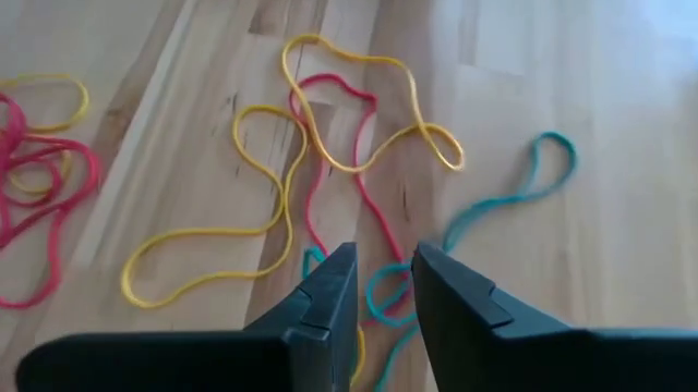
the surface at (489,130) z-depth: 21 cm.
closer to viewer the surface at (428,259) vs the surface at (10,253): The surface at (428,259).
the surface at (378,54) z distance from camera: 22 cm.
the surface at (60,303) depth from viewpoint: 16 cm.
